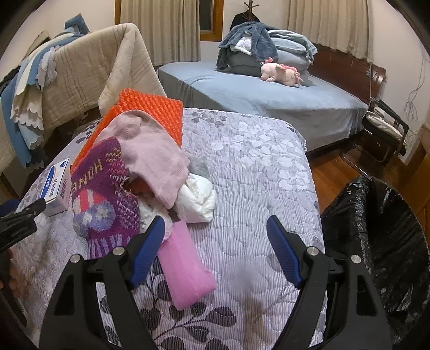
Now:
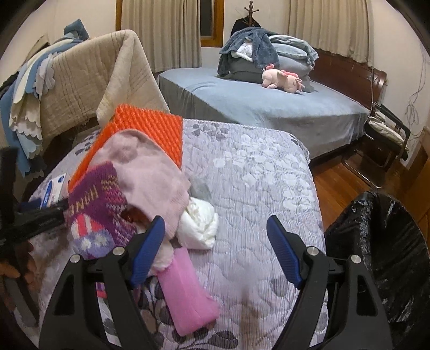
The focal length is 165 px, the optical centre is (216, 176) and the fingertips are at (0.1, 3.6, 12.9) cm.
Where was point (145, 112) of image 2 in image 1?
[147, 96]
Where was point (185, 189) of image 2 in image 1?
[185, 165]
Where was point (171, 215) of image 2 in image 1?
[171, 186]
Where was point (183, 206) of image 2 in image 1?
[182, 178]
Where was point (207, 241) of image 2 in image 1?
[206, 215]
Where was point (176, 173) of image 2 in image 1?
[177, 150]
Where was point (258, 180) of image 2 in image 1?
[254, 162]
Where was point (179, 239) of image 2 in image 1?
[178, 212]
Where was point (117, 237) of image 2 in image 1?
[118, 207]
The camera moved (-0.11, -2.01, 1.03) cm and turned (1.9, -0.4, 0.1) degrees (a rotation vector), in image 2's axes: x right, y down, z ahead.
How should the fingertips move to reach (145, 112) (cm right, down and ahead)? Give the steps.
Match in image 1: (147, 96)
Lens distortion: too large to triangulate
Depth by eye: about 18.7 cm
Right of the camera: about -9.1 cm
Down from the camera: about -8.3 cm
From the fingertips = (right, down, depth) - fingertips = (-9.1, -8.3, 18.7) - (0.1, 3.6, 12.9) = (-9.2, -11.9, 5.8) cm
Between the fingers? no
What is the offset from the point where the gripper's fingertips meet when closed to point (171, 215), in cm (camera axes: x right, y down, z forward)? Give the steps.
Match in image 1: (171, 186)
Lens distortion: too large to triangulate
Depth by eye: about 13.9 cm
Right of the camera: about -3.9 cm
Down from the camera: about 3.4 cm
From the fingertips = (right, down, depth) - fingertips = (-3.9, 3.4, 13.9) - (0.1, 3.6, 12.9) = (-4.0, -0.2, 1.0) cm
Between the fingers? maybe
